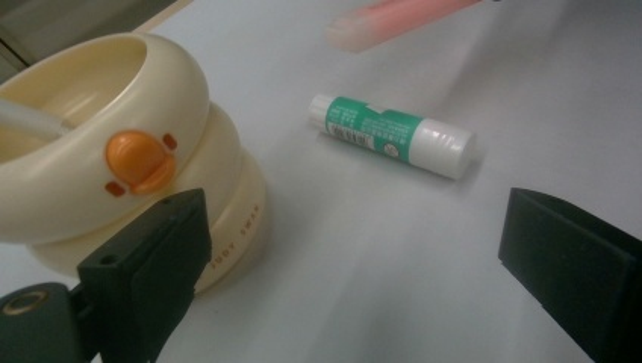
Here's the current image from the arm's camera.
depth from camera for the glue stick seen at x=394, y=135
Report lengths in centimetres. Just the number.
17.4

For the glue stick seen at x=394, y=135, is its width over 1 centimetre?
yes

